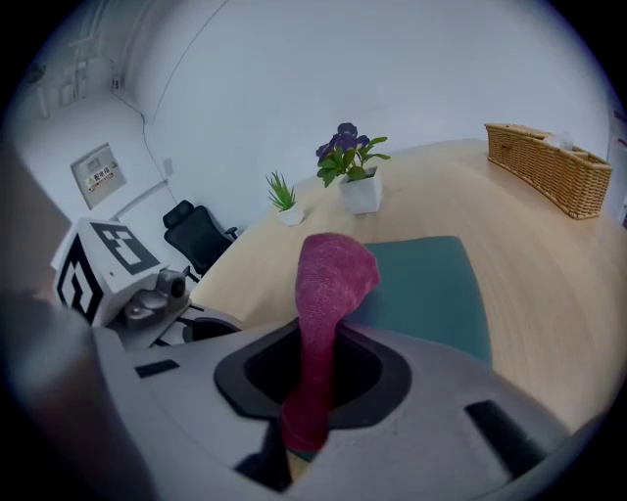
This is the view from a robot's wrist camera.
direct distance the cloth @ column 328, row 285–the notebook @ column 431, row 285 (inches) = 4
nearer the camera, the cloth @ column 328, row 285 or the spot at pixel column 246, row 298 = cloth @ column 328, row 285
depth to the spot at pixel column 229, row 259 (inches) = 15
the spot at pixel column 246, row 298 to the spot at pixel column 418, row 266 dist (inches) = 10
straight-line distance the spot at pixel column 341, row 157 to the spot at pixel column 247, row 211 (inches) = 50
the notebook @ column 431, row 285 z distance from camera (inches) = 4
